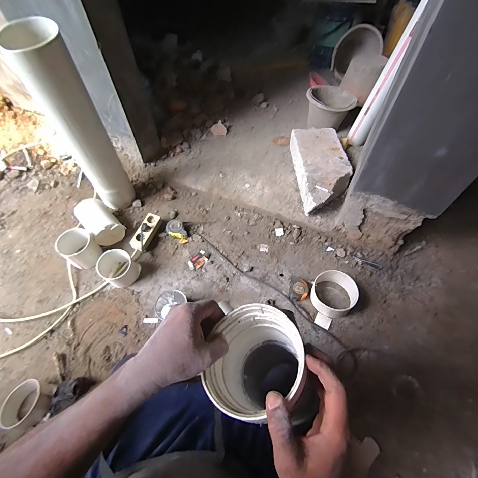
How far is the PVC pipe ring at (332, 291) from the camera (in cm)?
87.5
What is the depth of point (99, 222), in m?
1.011
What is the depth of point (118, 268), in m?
0.883
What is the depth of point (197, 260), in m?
0.994
